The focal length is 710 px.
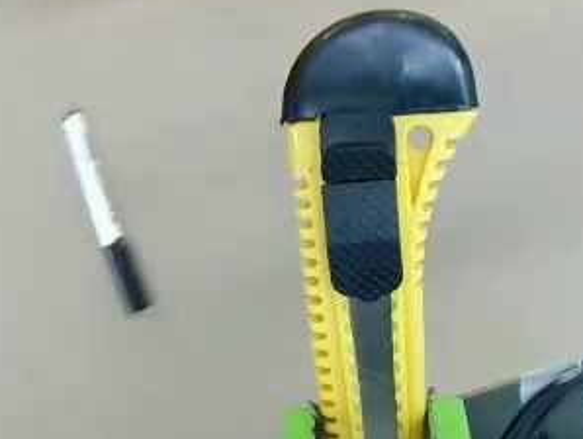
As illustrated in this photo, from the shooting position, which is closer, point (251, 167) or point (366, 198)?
point (366, 198)

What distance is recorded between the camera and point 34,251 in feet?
1.51

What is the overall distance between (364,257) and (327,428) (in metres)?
0.04

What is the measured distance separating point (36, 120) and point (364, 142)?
0.37 m

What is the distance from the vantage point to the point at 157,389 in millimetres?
472

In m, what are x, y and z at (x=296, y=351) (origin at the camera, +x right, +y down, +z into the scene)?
(0.003, 0.088, 0.466)

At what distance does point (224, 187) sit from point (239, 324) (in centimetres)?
9.1

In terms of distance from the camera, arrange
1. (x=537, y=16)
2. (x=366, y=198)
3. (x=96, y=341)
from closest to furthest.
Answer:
(x=366, y=198) < (x=537, y=16) < (x=96, y=341)

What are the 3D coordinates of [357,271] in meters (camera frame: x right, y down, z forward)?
(0.012, 0.010, 0.132)

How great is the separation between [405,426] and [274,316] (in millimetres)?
328

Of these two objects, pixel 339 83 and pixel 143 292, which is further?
pixel 143 292

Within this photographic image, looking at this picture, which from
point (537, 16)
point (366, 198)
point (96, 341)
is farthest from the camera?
point (96, 341)

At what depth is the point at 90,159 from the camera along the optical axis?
1.466 ft

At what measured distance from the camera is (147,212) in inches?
17.89

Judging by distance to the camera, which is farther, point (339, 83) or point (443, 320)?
point (443, 320)

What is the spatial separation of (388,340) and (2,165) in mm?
386

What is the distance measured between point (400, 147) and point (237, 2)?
1.091 ft

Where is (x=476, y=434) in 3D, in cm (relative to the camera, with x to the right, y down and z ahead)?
(16.8, 19.6, 61.2)

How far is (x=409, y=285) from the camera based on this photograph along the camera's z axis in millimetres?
133

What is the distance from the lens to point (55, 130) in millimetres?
447

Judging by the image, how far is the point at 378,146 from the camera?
125 mm

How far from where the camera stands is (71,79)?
44.2 centimetres

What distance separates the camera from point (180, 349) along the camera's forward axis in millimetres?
467
